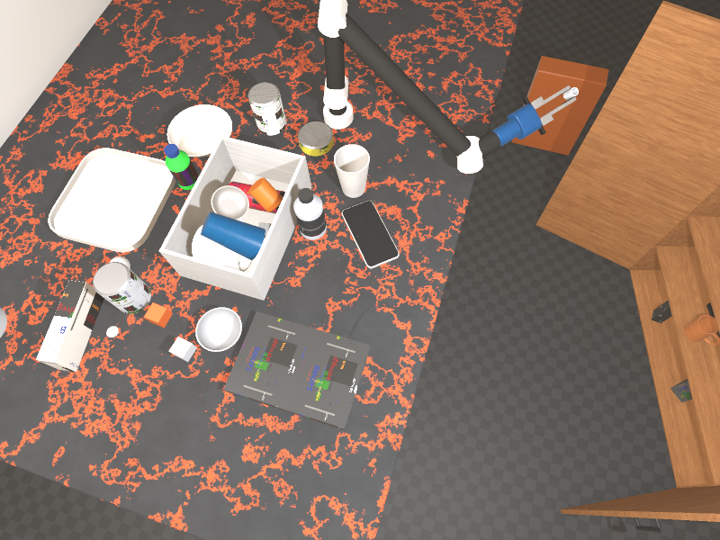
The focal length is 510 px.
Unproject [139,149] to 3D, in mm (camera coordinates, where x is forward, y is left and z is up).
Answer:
(1266, 551, 300)

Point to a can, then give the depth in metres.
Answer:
(267, 108), 1.182 metres

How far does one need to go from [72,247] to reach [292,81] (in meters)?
0.68

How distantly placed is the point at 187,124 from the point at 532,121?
0.83m

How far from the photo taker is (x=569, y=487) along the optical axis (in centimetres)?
177.9

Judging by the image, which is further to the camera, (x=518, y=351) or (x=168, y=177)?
(x=518, y=351)

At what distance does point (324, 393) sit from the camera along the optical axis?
38.54 inches

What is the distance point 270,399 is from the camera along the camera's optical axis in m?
0.98

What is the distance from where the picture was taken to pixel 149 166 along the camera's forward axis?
1240 mm

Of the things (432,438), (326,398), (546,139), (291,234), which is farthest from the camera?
(546,139)

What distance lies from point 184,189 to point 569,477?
62.72 inches

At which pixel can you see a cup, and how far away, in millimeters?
(352, 163), 1161 millimeters

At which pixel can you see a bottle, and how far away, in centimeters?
[181, 166], 113.6 centimeters

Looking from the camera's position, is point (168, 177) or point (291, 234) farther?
point (168, 177)

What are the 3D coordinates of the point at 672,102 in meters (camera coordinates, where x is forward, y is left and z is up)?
(1.424, -0.877, 0.471)

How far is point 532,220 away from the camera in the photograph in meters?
2.23

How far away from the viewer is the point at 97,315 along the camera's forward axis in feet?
3.55

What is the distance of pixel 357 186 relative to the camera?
1140 millimetres

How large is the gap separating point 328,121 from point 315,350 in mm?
582

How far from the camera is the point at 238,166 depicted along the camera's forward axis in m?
1.21

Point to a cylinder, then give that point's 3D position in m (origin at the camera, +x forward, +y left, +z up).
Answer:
[265, 194], at (1.058, 0.196, 0.157)
